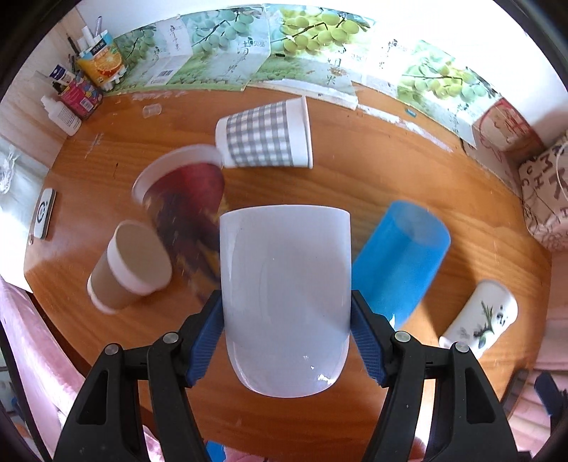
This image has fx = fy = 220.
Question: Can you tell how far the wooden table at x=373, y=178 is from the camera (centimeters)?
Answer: 21.9 centimeters

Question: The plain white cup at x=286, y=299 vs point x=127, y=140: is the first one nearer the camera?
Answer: Yes

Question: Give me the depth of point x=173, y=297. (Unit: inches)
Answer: 7.7 inches

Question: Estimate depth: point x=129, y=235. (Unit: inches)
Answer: 6.2 inches

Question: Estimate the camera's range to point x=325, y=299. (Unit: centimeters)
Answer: 8.9 centimeters

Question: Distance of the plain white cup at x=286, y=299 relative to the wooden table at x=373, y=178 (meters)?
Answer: 0.188 meters

